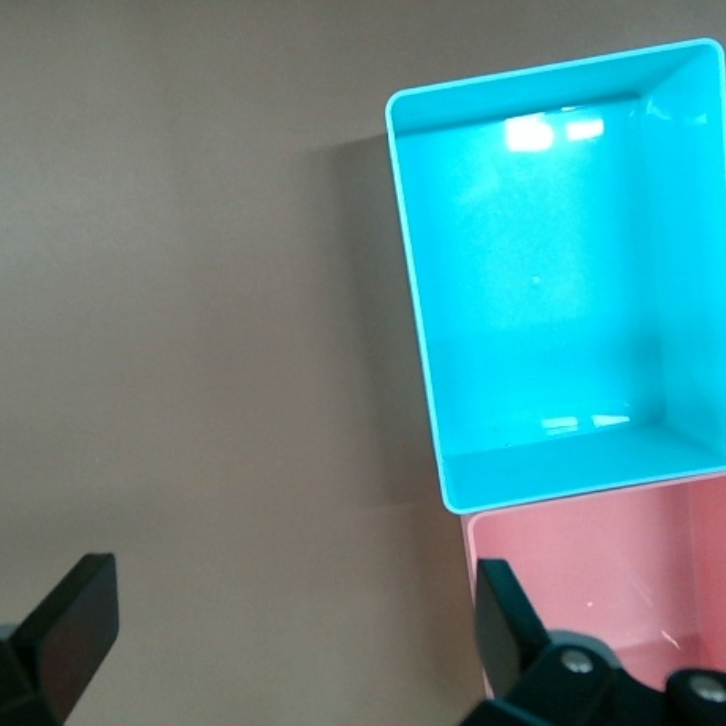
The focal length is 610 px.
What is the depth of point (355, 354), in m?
0.553
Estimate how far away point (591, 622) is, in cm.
60.0
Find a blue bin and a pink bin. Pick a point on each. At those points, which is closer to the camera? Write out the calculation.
Blue bin: at (564, 190), depth ≈ 53.4 cm
Pink bin: at (655, 568), depth ≈ 59.1 cm
Comparison: 53.4 < 59.1
Answer: blue bin
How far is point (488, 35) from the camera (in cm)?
51.0
